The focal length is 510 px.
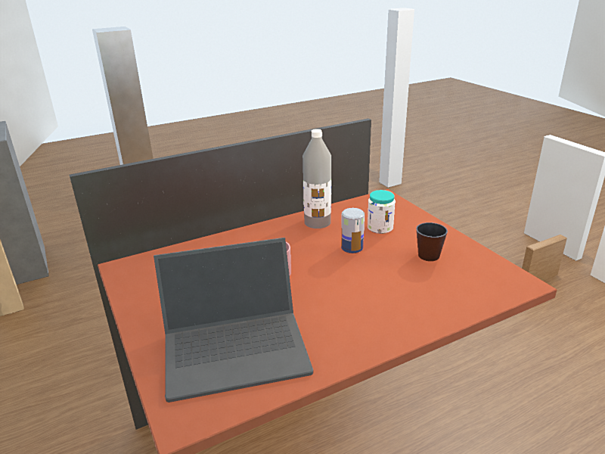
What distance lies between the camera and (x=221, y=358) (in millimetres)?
1112

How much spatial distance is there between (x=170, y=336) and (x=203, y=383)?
0.590ft

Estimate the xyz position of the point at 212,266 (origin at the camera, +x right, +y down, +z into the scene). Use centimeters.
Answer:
(-21.0, 9.3, 119.2)

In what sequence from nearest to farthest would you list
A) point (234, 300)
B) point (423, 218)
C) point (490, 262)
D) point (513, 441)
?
point (234, 300) → point (490, 262) → point (423, 218) → point (513, 441)

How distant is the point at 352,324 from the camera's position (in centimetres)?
122.0

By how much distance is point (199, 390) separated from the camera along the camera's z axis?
103.2 cm

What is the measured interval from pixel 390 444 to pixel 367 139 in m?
1.151

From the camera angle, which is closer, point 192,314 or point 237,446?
point 192,314

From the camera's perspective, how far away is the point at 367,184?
2.029m

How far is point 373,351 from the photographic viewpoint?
113.8cm

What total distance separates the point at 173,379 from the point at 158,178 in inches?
29.48

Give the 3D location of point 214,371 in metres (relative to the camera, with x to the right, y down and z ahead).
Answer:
(-0.186, 0.306, 1.078)

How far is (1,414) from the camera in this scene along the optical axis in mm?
2080

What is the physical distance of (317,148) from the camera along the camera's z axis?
1.532 meters

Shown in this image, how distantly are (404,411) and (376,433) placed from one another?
163 millimetres

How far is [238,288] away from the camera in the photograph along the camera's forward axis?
1.210m

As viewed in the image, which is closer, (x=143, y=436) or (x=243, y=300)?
(x=243, y=300)
